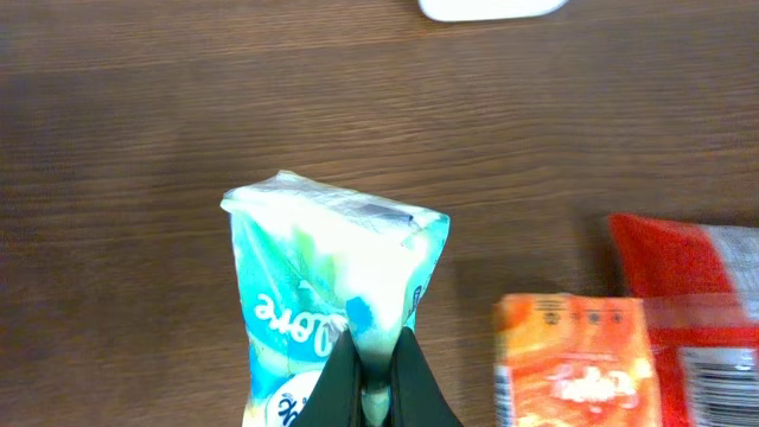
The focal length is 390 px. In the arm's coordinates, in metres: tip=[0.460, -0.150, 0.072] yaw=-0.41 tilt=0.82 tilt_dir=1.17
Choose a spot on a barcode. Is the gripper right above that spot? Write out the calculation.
Barcode: at (720, 368)
Going straight down, the gripper lands at: (379, 355)
Error right in the picture ≈ 0.122 m
Error up in the picture ≈ -0.004 m
Picture right, in the arm's axes = (cos(yaw), sin(yaw)) = (cos(-0.41), sin(-0.41)) = (0.917, -0.399)
Picture up, in the arm's axes = (-sin(yaw), cos(yaw)) = (0.399, 0.917)
Move = error right · picture right + error up · picture up = 0.122 · (0.917, -0.399) + (-0.004) · (0.399, 0.917) = (0.110, -0.052) m
Target = tip + move = (0.460, -0.150) + (0.110, -0.052) = (0.570, -0.202) m
Distance to move = √(0.110² + (-0.052)²) = 0.122 m
Lined up (within 0.02 m)? 0.122 ≥ 0.02, so no
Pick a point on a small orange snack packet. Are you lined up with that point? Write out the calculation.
Small orange snack packet: at (575, 374)
Going straight down, the gripper lands at: (379, 355)
Error right in the picture ≈ 0.071 m
Error up in the picture ≈ -0.006 m
Picture right, in the arm's axes = (cos(yaw), sin(yaw)) = (cos(-0.41), sin(-0.41)) = (0.917, -0.399)
Picture up, in the arm's axes = (-sin(yaw), cos(yaw)) = (0.399, 0.917)
Move = error right · picture right + error up · picture up = 0.071 · (0.917, -0.399) + (-0.006) · (0.399, 0.917) = (0.063, -0.034) m
Target = tip + move = (0.460, -0.150) + (0.063, -0.034) = (0.523, -0.184) m
Distance to move = √(0.063² + (-0.034)²) = 0.072 m
Lined up (within 0.02 m)? 0.072 ≥ 0.02, so no
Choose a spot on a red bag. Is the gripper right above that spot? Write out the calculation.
Red bag: at (691, 262)
Going straight down, the gripper lands at: (379, 355)
Error right in the picture ≈ 0.125 m
Error up in the picture ≈ 0.035 m
Picture right, in the arm's axes = (cos(yaw), sin(yaw)) = (cos(-0.41), sin(-0.41)) = (0.917, -0.399)
Picture up, in the arm's axes = (-sin(yaw), cos(yaw)) = (0.399, 0.917)
Move = error right · picture right + error up · picture up = 0.125 · (0.917, -0.399) + 0.035 · (0.399, 0.917) = (0.129, -0.018) m
Target = tip + move = (0.460, -0.150) + (0.129, -0.018) = (0.589, -0.168) m
Distance to move = √(0.129² + (-0.018)²) = 0.130 m
Lined up (within 0.02 m)? 0.130 ≥ 0.02, so no
